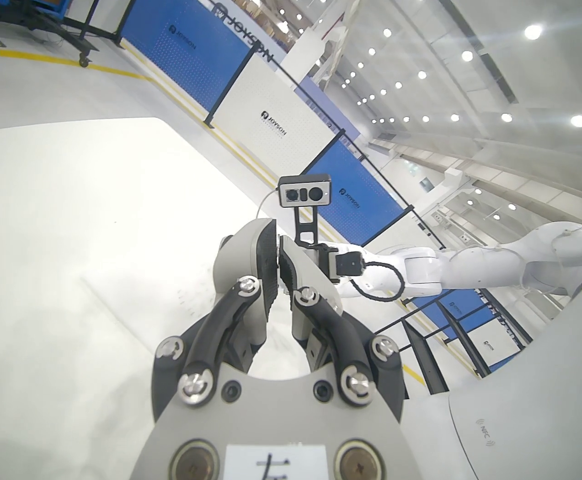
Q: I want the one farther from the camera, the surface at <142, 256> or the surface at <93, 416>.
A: That would be the surface at <142, 256>.
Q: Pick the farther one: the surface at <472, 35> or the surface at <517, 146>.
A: It's the surface at <517, 146>.
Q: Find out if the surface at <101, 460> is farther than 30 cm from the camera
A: No
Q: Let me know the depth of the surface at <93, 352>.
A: That's 20.0 cm.
